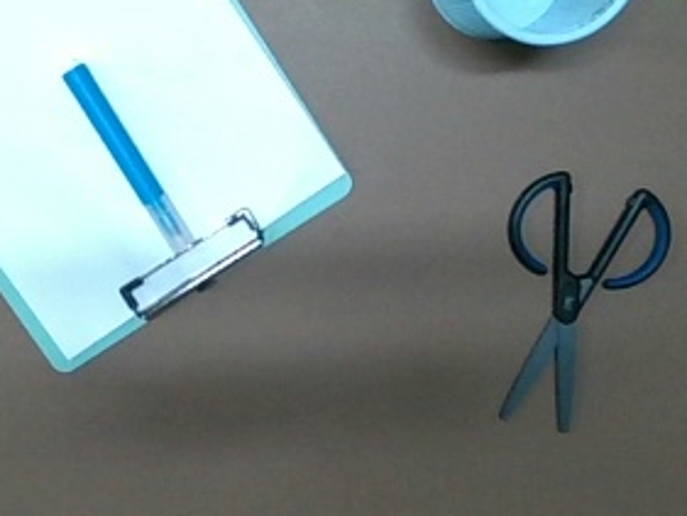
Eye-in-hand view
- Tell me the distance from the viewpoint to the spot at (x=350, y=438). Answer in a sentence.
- It's 616 millimetres away.
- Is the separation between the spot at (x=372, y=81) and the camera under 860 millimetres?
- yes
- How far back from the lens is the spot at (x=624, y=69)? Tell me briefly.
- 590 millimetres from the camera.
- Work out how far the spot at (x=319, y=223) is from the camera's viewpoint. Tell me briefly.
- Depth: 588 millimetres.
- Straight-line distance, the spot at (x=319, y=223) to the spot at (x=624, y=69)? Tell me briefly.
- 203 millimetres
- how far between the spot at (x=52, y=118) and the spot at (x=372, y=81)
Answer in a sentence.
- It comes to 195 millimetres.
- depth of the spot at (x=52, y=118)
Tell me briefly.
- 557 millimetres or so.
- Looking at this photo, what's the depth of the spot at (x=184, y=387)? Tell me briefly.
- 598 millimetres.
